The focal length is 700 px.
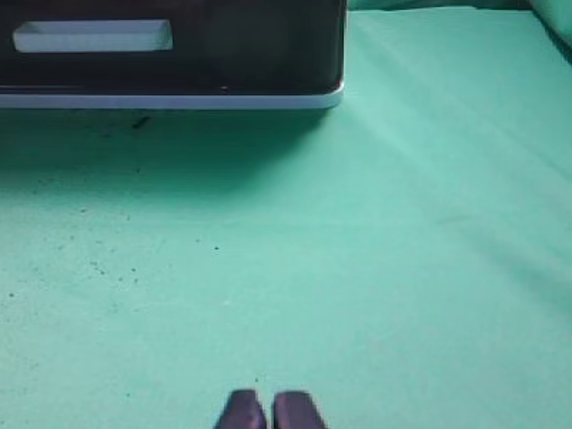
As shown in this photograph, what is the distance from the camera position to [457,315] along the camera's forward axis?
327mm

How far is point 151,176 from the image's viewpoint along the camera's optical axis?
431 millimetres

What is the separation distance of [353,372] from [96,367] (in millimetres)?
111

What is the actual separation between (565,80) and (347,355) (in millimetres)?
336

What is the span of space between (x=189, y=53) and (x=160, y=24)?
0.032m

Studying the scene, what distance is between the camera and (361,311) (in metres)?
0.330

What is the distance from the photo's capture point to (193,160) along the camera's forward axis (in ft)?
1.469

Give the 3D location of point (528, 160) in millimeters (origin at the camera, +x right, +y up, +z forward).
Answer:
(152, 34, 446)

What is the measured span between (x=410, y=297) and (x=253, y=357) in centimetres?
8.5

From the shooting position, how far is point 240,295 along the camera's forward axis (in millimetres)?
339

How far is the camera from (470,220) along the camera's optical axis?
39.3cm

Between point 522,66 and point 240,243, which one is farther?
point 522,66

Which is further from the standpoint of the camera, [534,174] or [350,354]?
[534,174]

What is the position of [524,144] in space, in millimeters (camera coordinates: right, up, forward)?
(155, 45, 462)

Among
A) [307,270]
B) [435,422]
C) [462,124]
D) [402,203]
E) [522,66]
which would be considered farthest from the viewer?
[522,66]

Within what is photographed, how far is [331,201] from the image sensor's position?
408 mm

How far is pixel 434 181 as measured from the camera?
0.427 m

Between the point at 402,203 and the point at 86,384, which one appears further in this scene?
the point at 402,203

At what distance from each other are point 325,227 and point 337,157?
7.9cm

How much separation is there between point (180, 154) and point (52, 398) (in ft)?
0.669

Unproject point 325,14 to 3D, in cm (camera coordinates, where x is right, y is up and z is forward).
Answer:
(2.7, 13.5, 47.7)

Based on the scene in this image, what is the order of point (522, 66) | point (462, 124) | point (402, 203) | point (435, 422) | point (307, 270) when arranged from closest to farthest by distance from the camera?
point (435, 422)
point (307, 270)
point (402, 203)
point (462, 124)
point (522, 66)

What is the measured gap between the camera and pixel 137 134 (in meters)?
0.475
